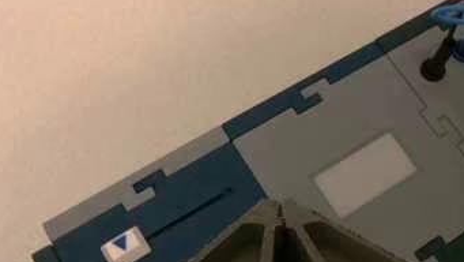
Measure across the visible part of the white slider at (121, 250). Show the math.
Actual size ≈ 1.9 cm
Opposite edges: (106, 260), (144, 238)
Apparent size = √((144 - 106)² + (260 - 238)²) = 44 px
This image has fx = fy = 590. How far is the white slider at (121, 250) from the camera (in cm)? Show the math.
Depth = focal length × actual size / apparent size = 590 × 1.9 / 44 = 25.5 cm
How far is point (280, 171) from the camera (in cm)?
29.4
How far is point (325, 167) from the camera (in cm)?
29.6
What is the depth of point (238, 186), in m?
0.29
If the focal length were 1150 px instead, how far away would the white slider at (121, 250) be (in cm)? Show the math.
Depth = focal length × actual size / apparent size = 1150 × 1.9 / 44 = 49.7 cm
